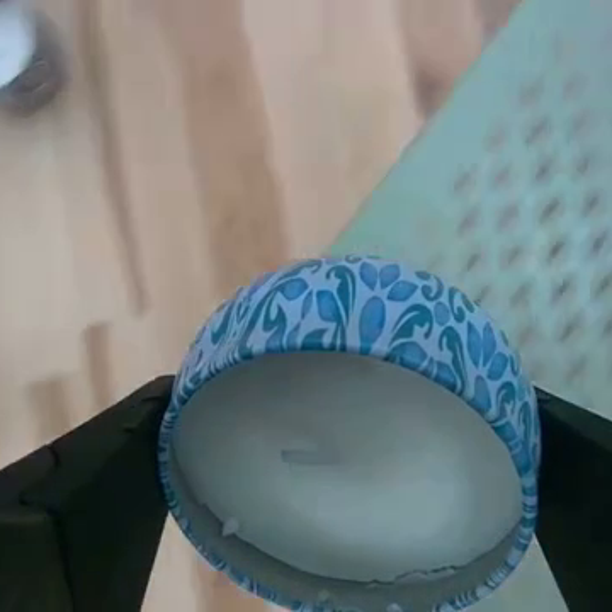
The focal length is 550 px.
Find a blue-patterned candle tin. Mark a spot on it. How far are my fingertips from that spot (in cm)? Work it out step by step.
Where the fingertips would meet: pixel (345, 401), depth ≈ 10.9 cm
Blue-patterned candle tin: pixel (352, 432), depth ≈ 9.2 cm
Ahead = object depth − fingertip depth = 9.2 − 10.9 = -1.7 cm
Right of the fingertips ≈ 0.0 cm
Down from the fingertips ≈ 0.2 cm
Distance = √(ahead² + right² + down²) = √((-1.7)² + 0.0² + 0.2²) = 1.7 cm
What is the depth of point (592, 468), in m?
0.08
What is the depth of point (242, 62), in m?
0.33
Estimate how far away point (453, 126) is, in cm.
15.5
